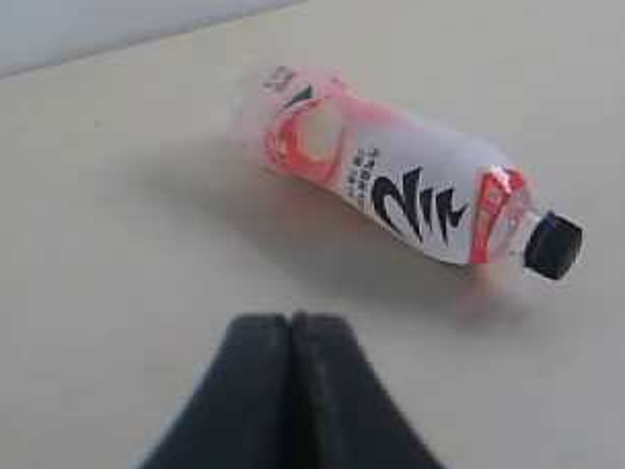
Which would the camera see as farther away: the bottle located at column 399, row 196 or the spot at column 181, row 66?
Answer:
The spot at column 181, row 66.
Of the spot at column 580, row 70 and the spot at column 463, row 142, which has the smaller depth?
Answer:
The spot at column 463, row 142.
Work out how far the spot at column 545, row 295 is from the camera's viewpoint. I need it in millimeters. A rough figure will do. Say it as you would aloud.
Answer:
Five hundred thirty-one millimetres.
